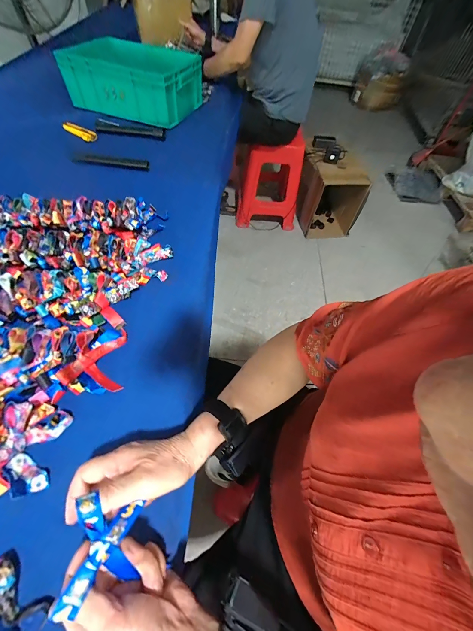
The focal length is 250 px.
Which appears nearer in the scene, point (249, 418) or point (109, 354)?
point (249, 418)

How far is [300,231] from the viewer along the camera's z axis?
1.763 metres

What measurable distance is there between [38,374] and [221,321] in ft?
3.148

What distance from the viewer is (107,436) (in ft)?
1.217

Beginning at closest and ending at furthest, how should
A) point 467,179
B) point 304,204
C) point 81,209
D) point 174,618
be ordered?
1. point 174,618
2. point 81,209
3. point 304,204
4. point 467,179

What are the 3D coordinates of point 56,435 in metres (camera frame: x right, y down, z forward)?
(-0.249, 0.166, 0.349)

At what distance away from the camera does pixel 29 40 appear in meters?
1.289

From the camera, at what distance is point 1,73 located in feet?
4.009

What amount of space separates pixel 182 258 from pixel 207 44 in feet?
4.750

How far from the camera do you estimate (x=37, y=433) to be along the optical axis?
1.155ft

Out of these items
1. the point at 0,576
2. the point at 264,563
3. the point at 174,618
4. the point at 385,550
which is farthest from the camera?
the point at 264,563

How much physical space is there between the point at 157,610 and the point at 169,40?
2.100 metres

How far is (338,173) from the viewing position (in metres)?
1.486

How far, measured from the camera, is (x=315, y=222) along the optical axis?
1.758m

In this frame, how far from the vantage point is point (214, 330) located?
1.306 meters

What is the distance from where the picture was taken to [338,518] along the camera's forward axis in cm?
23.2

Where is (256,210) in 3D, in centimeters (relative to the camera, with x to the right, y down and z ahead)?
(13.5, -69.7, 167.1)

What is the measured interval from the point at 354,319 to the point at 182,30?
5.965 feet

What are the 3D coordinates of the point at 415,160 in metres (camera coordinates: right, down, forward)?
(1.427, -1.238, 2.016)

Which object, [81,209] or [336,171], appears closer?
[81,209]

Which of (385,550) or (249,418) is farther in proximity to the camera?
(249,418)

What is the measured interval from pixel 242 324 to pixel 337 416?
105.0cm

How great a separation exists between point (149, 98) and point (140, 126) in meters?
0.086
